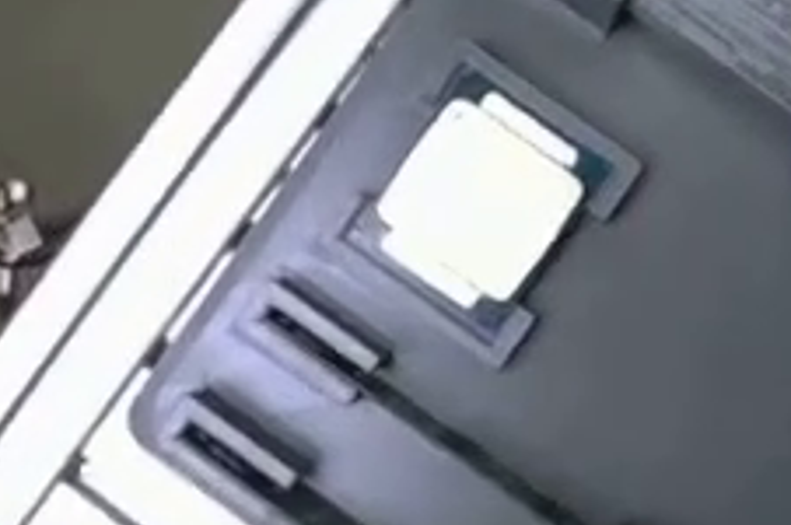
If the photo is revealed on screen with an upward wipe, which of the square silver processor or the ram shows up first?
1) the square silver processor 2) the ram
2)
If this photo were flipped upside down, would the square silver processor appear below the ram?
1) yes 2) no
1)
